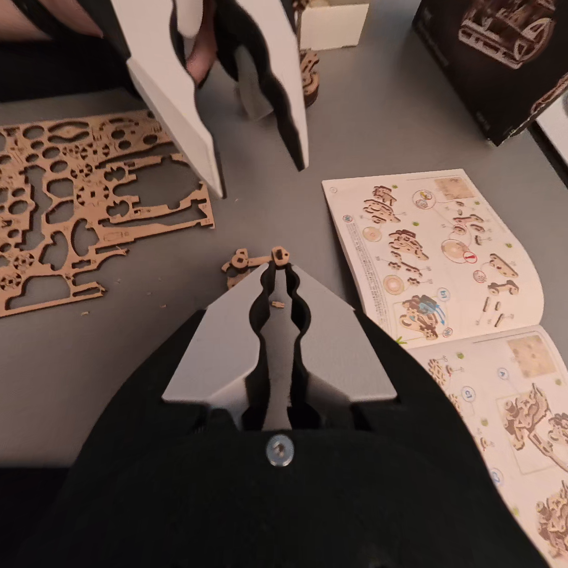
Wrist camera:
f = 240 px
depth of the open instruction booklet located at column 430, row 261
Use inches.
7.0
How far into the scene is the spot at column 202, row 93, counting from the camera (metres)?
0.230
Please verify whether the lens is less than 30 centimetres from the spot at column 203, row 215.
yes
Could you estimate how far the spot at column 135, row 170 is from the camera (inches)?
7.7
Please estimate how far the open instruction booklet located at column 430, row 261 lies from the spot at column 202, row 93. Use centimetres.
25.7
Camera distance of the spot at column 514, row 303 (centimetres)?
17.7
